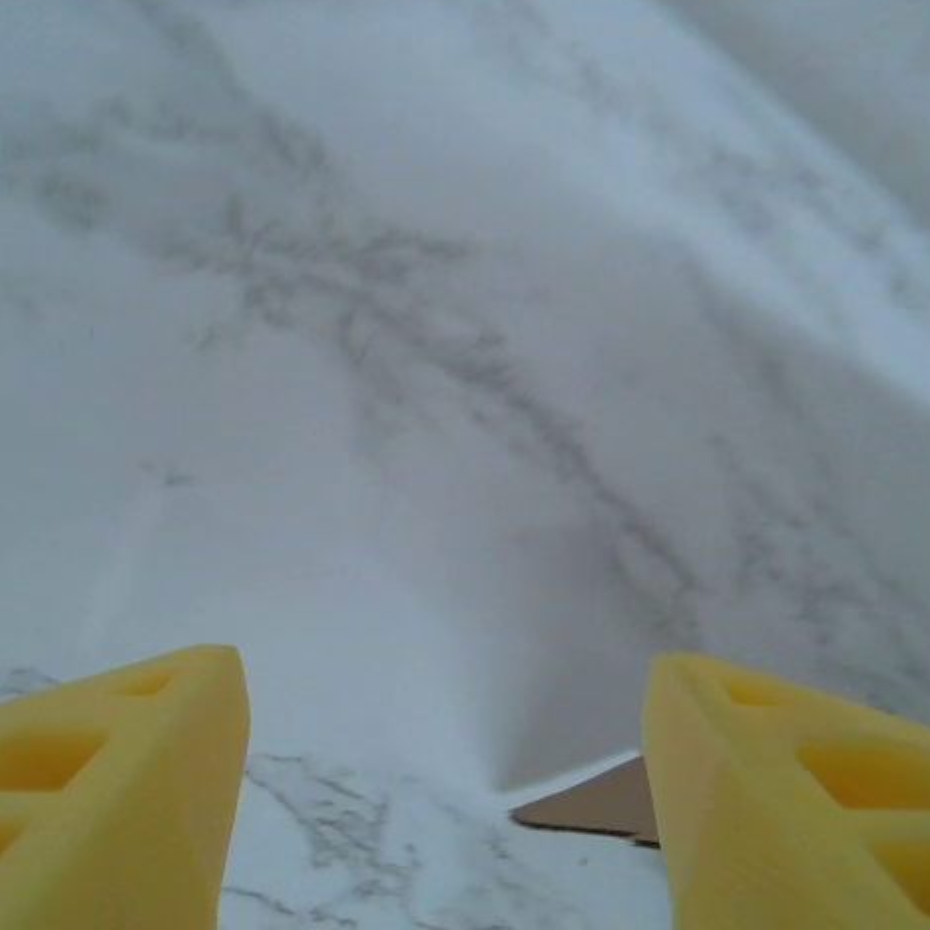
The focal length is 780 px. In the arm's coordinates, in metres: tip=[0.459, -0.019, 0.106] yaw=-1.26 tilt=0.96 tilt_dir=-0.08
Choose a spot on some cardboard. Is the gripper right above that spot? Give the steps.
Cardboard: at (610, 805)
Spot straight below the gripper: (247, 706)
Error right in the picture ≈ 0.101 m
Error up in the picture ≈ -0.023 m
Picture right, in the arm's axes = (cos(yaw), sin(yaw)) = (cos(-1.26), sin(-1.26)) = (0.306, -0.952)
Picture up, in the arm's axes = (-sin(yaw), cos(yaw)) = (0.952, 0.306)
Move = error right * picture right + error up * picture up = 0.101 * (0.306, -0.952) + (-0.023) * (0.952, 0.306) = (0.009, -0.103) m
New position = tip + move = (0.459, -0.019) + (0.009, -0.103) = (0.468, -0.122) m
Length of the move = sqrt(0.009^2 + (-0.103)^2) = 0.103 m
Lined up (within 0.02 m)? 0.103 >= 0.02, so no
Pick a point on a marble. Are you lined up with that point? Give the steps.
Marble: at (415, 337)
Spot straight below the gripper: (247, 706)
Error right in the picture ≈ 0.039 m
Error up in the picture ≈ 0.102 m
Picture right, in the arm's axes = (cos(yaw), sin(yaw)) = (cos(-1.26), sin(-1.26)) = (0.306, -0.952)
Picture up, in the arm's axes = (-sin(yaw), cos(yaw)) = (0.952, 0.306)
Move = error right * picture right + error up * picture up = 0.039 * (0.306, -0.952) + 0.102 * (0.952, 0.306) = (0.109, -0.006) m
New position = tip + move = (0.459, -0.019) + (0.109, -0.006) = (0.568, -0.025) m
Length of the move = sqrt(0.109^2 + (-0.006)^2) = 0.109 m
Lined up (within 0.02 m)? 0.109 >= 0.02, so no
